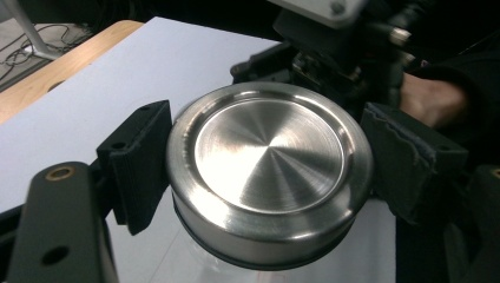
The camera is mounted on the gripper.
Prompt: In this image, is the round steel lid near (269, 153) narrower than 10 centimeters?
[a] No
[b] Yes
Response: b

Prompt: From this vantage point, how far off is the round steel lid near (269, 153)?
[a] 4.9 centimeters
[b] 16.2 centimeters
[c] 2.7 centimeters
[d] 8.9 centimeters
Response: d

